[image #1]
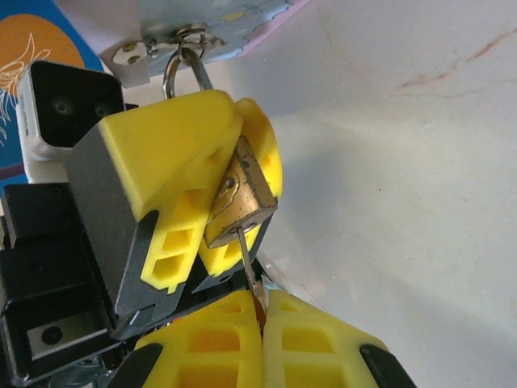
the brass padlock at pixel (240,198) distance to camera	3.6 inches
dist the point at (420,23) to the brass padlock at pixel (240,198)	2.4 inches
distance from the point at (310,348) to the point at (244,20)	4.3 inches
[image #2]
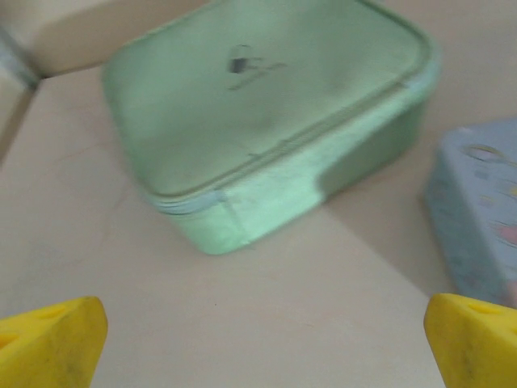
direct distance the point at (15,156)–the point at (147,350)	13.4 inches
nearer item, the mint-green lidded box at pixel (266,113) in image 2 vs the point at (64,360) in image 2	the point at (64,360) in image 2
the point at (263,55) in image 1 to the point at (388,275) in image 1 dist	4.8 inches
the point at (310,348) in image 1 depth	2.9 inches
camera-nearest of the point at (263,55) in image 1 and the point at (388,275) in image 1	the point at (388,275) in image 1
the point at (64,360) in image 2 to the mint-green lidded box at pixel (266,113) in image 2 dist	7.9 inches
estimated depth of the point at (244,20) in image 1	4.5 inches
